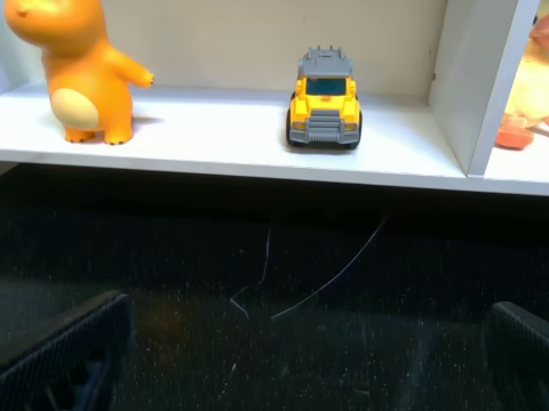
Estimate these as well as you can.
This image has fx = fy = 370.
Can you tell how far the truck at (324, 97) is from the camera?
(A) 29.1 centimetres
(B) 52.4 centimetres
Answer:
A
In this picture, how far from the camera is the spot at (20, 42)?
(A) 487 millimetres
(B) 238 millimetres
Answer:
A
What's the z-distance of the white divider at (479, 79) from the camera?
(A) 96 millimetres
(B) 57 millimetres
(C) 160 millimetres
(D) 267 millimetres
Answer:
D
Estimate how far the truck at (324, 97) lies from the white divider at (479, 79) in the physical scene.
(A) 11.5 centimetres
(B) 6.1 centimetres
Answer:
A
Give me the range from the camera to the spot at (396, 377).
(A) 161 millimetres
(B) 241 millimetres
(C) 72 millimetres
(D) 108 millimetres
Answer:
B
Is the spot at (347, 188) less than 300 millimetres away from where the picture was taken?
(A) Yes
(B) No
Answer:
B
